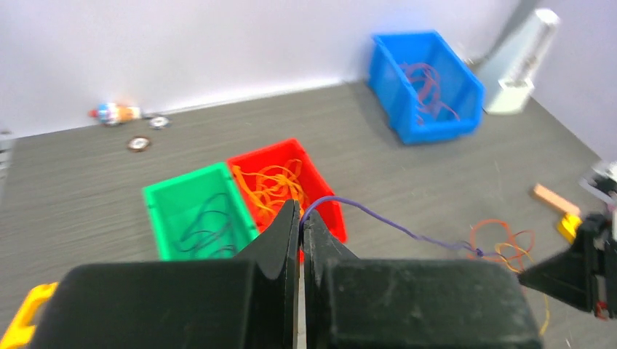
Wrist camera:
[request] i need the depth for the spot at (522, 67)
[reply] About 64.8 cm
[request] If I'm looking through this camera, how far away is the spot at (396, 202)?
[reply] About 55.1 cm
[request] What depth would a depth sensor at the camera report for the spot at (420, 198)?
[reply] About 55.9 cm
